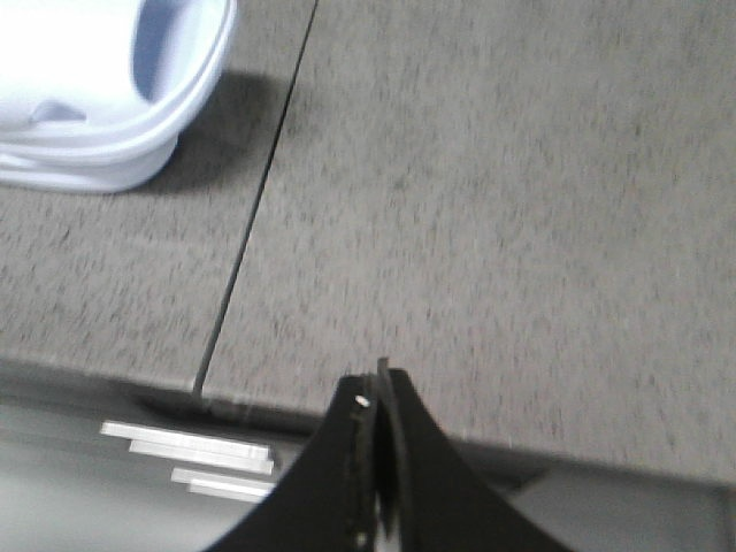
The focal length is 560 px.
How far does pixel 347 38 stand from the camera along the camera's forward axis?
1.373 ft

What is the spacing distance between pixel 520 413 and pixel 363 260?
0.118 m

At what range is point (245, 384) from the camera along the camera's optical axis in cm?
29.2

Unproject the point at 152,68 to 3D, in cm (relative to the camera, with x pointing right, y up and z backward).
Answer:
(-10.8, 9.9, -29.2)

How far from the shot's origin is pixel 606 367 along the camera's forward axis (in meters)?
0.301

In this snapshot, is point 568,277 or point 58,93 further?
point 568,277

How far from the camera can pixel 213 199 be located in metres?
0.347

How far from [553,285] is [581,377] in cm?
5.4

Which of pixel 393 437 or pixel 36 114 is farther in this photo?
pixel 36 114

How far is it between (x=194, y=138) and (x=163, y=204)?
0.173 ft

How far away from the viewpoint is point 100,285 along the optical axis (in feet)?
1.039

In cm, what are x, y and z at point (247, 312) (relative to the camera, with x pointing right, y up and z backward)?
(-6.4, -2.7, -31.1)

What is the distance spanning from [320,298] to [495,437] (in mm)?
117

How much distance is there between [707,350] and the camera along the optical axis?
1.009ft

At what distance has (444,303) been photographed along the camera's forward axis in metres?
0.317

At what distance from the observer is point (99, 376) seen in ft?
0.974

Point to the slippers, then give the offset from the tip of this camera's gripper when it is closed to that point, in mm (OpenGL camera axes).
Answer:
(105, 93), offset (-131, 115, -165)

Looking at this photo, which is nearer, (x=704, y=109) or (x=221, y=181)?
(x=221, y=181)
